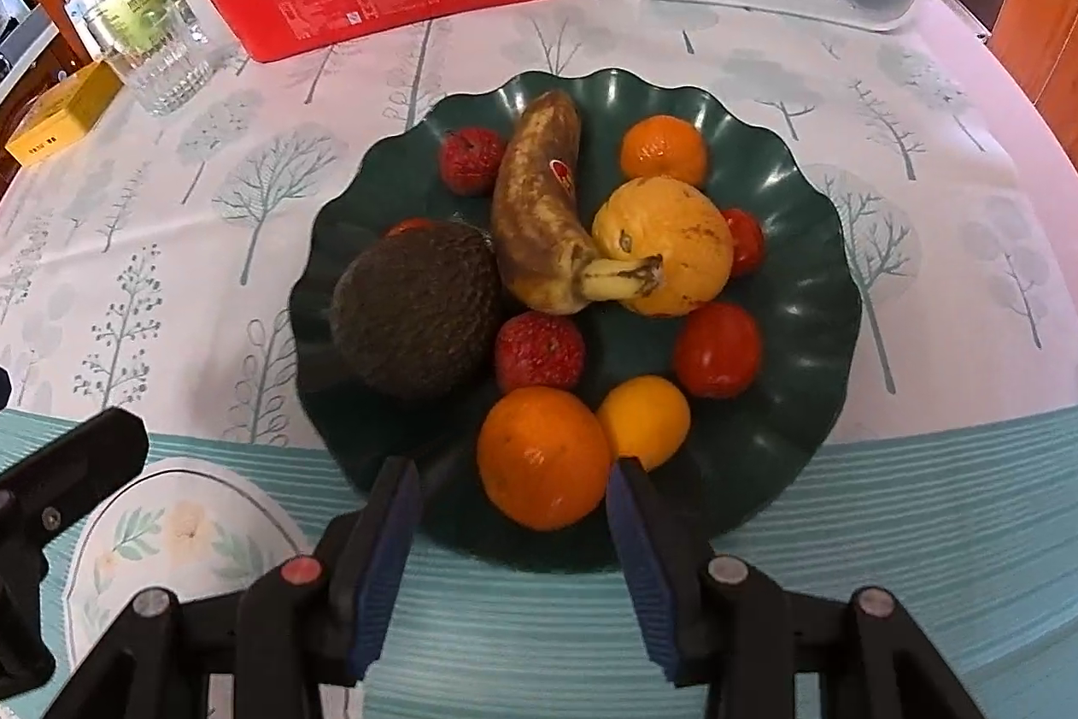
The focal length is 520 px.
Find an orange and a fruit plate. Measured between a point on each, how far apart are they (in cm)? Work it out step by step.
Orange: pixel (545, 461), depth ~ 15.4 cm
Fruit plate: pixel (745, 449), depth ~ 16.9 cm
Offset in the image plane ~ 7.3 cm
Depth offset = 16.9 - 15.4 = 1.5 cm
Distance = sqrt(offset in the image plane**2 + depth offset**2) = sqrt(7.3**2 + 1.5**2) = 7.5 cm
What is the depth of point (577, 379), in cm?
18.4
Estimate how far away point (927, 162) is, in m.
0.231
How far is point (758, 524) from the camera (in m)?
0.173
